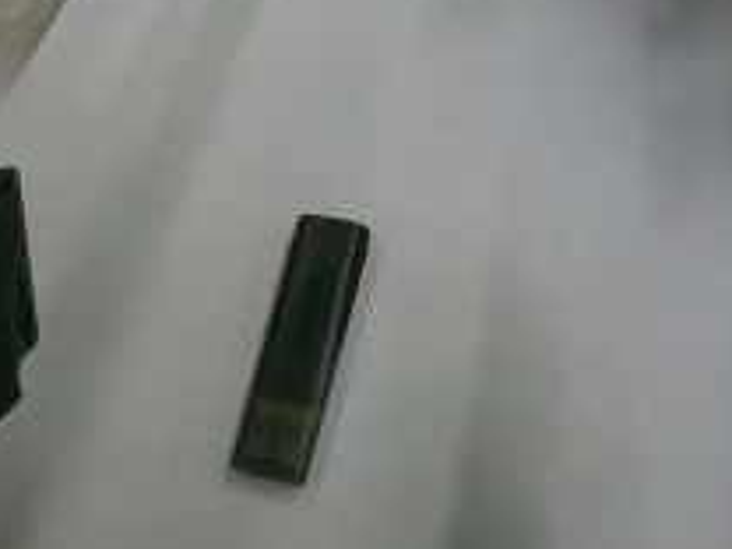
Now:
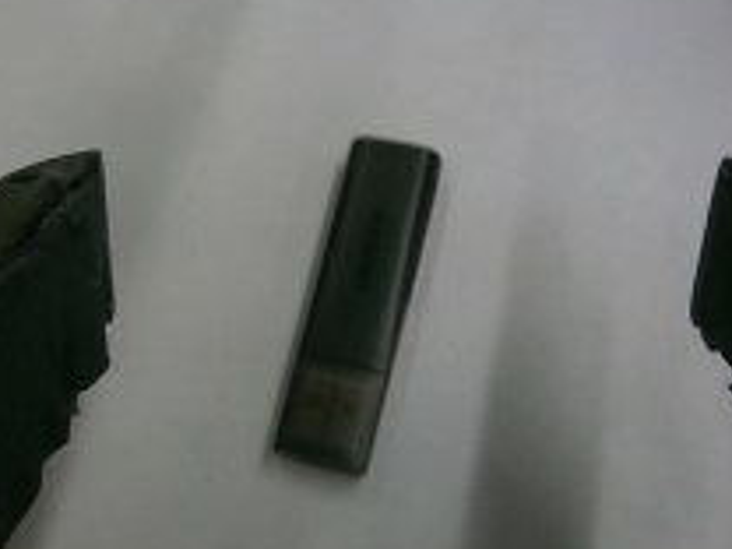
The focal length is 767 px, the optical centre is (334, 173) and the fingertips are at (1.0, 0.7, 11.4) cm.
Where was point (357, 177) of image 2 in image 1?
[301, 248]
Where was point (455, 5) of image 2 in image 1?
[390, 101]
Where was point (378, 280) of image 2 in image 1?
[316, 330]
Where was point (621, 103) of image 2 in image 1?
[523, 182]
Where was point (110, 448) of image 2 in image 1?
[104, 467]
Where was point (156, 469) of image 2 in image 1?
[140, 483]
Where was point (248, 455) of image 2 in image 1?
[214, 471]
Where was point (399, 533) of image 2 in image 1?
[342, 536]
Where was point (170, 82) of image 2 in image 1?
[154, 171]
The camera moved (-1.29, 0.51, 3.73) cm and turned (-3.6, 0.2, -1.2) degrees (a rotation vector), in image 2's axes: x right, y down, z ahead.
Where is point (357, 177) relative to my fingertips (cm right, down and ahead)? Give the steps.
In image 1: (301, 248)
Lens distortion: small
Without the rotation = (301, 248) rotated by (3.6, -0.2, 1.2) degrees = (297, 199)
Disparity in x = 297 − 357 = -60 px
Pixels from centre = 297 − 334 = -37 px
Depth = (focal length × move right − pixels from centre × move ahead) ÷ disparity = (767 × (-1.29) − (-37) × 3.73) ÷ (-60) = (-989.43 − (-138.01)) ÷ (-60) = -851.42 ÷ (-60) = 14.2 cm
Right of the camera = (x − centre x) × depth ÷ focal length = (357 − 334) × 14.2 ÷ 767 = 0.4 cm
Down from the camera = (y − centre y) × depth ÷ focal length = (177 − 173) × 14.2 ÷ 767 = 0.1 cm
From the fingertips = (right, down, depth) − fingertips = (0.4, 0.1, 14.2) − (1.0, 0.7, 11.4) = (-0.6, -0.6, 2.8) cm
Between the fingers? no
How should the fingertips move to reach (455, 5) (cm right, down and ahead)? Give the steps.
In image 1: (390, 101)
Lens distortion: small
Without the rotation = (390, 101) rotated by (3.6, -0.2, 1.2) degrees = (390, 53)
Disparity in x = 390 − 455 = -65 px
Pixels from centre = 390 − 334 = 56 px
Depth = (focal length × move right − pixels from centre × move ahead) ÷ disparity = (767 × (-1.29) − 56 × 3.73) ÷ (-65) = (-989.43 − 208.88) ÷ (-65) = -1198.31 ÷ (-65) = 18.4 cm
Right of the camera = (x − centre x) × depth ÷ focal length = (455 − 334) × 18.4 ÷ 767 = 2.9 cm
Down from the camera = (y − centre y) × depth ÷ focal length = (5 − 173) × 18.4 ÷ 767 = -4.0 cm
From the fingertips = (right, down, depth) − fingertips = (2.9, -4.0, 18.4) − (1.0, 0.7, 11.4) = (1.9, -4.7, 7.0) cm
Between the fingers? no
